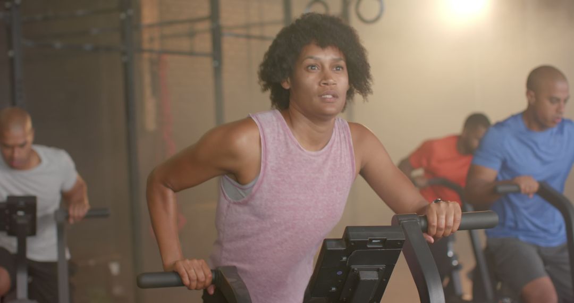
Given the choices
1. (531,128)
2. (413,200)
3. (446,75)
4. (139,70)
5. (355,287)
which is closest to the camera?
(355,287)

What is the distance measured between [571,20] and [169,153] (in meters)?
3.23

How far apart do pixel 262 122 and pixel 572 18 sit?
2.98 m

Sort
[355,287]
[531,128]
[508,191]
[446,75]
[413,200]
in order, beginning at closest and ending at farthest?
[355,287] → [413,200] → [508,191] → [531,128] → [446,75]

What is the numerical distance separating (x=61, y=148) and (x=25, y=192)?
141 inches

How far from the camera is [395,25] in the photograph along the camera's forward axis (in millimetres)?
4977

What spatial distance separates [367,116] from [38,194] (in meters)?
2.85

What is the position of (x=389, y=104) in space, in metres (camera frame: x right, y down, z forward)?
(0.80, -0.37, 5.02)

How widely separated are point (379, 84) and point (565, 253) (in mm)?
2419

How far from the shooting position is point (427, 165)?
374 cm

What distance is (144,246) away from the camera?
5.37 m

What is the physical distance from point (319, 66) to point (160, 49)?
13.3 feet

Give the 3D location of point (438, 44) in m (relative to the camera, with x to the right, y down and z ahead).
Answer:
(1.11, -0.78, 4.66)

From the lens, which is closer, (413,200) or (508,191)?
(413,200)

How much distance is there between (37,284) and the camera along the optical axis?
10.0 ft

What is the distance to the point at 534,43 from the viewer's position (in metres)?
4.03

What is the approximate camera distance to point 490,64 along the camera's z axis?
13.9 feet

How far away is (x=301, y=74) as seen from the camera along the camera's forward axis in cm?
171

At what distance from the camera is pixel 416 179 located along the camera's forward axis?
3.38 meters

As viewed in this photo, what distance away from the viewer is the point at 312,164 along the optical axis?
5.51 ft

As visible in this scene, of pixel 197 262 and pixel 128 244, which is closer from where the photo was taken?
pixel 197 262

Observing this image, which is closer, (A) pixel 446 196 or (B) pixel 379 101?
(A) pixel 446 196

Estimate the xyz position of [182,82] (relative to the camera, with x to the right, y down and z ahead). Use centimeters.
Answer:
(-89, -58, 541)
